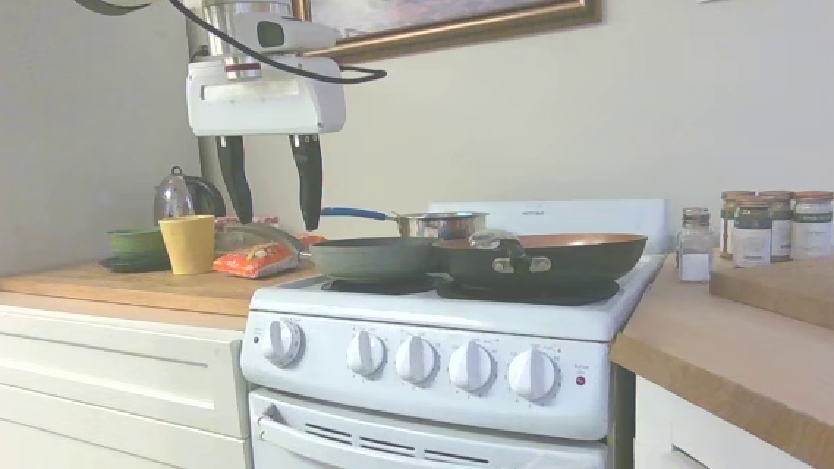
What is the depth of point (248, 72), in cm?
57.2
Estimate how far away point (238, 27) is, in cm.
54.6
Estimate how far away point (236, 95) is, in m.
0.601
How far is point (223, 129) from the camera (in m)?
0.623
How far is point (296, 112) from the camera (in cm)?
56.5
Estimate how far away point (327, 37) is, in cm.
56.2
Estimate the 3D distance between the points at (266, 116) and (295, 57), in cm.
7.6
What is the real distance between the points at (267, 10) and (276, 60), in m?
0.050
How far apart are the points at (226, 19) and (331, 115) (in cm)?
13.3
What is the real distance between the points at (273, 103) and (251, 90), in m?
0.034
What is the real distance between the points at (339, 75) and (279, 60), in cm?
5.8
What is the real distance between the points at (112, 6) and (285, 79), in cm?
16.7
